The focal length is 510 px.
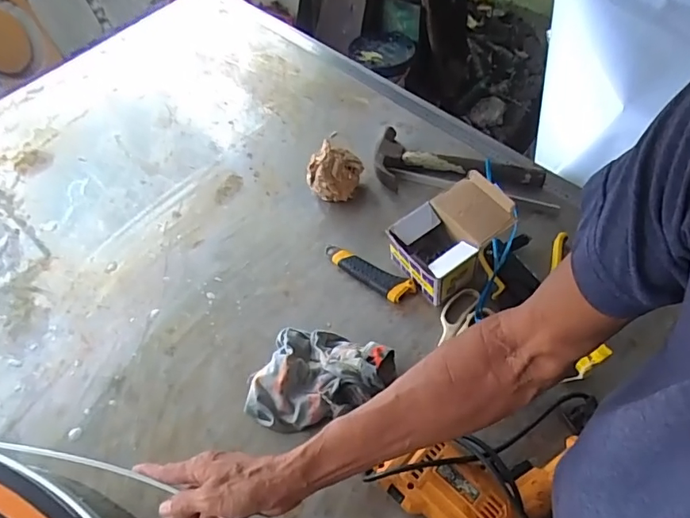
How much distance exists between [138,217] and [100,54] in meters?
0.450

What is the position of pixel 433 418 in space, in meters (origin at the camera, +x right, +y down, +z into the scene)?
(0.079, 0.139, 0.431)

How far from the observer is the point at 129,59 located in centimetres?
110.9

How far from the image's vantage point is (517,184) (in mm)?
825

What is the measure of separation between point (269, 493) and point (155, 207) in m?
0.588

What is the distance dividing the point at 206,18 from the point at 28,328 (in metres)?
0.693

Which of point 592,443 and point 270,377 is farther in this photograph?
point 270,377

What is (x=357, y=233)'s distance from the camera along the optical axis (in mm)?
823

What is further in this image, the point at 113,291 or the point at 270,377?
the point at 113,291

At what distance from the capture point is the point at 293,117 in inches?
38.32

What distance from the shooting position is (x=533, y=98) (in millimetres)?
1860

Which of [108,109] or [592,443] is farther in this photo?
[108,109]

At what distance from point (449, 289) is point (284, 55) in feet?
2.141

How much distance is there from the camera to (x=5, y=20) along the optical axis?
1.612 metres

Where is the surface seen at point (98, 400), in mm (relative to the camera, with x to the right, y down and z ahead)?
(-325, 193, 724)

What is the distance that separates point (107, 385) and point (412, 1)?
5.079 ft

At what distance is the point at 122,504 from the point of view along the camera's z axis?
0.641 m

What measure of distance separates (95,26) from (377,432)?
1.833 meters

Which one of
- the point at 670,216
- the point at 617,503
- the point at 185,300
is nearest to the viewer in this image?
the point at 670,216

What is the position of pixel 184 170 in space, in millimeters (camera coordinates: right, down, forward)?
(-275, -155, 939)

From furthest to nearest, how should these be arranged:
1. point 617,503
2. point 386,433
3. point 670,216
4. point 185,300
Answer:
point 185,300, point 386,433, point 617,503, point 670,216

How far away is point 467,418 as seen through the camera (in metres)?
0.429

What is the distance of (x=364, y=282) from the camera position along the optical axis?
76.2 cm
